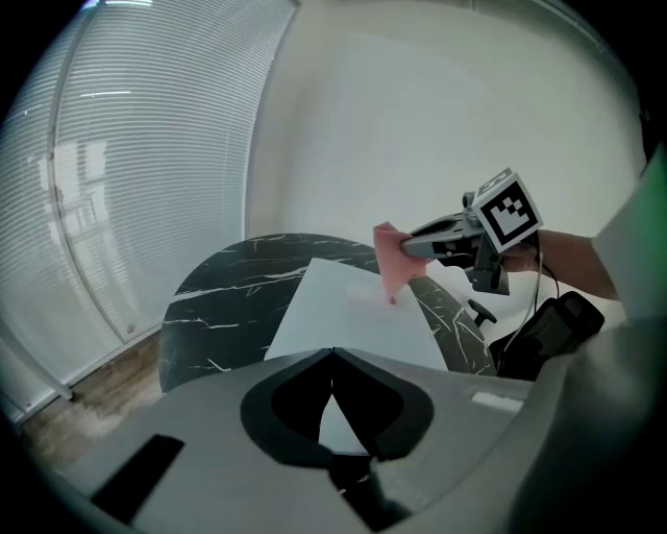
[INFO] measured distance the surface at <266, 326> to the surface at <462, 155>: 107.8 centimeters
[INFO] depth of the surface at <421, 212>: 78.0 centimeters
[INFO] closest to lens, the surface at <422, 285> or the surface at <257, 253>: the surface at <257, 253>
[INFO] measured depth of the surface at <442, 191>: 68.8 centimeters
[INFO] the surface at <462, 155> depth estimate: 56.7 centimeters
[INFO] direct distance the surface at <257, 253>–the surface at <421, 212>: 83.7 centimeters
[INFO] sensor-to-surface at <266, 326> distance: 24.3 centimeters
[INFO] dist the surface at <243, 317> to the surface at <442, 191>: 99.2 centimeters
